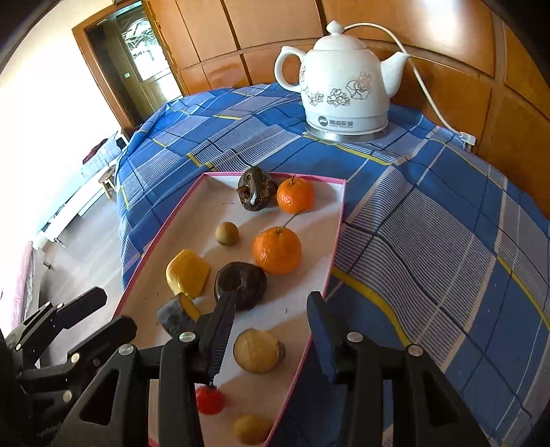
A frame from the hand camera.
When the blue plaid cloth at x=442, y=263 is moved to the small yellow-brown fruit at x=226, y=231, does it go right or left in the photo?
Left
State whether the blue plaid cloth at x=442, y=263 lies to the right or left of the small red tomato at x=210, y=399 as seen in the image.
Right
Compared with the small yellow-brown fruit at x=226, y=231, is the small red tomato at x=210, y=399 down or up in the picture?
Down
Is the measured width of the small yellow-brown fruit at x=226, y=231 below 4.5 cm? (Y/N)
Y
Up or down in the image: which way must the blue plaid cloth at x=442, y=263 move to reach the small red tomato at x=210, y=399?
Down
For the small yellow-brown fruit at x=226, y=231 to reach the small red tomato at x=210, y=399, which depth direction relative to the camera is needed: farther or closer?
Closer
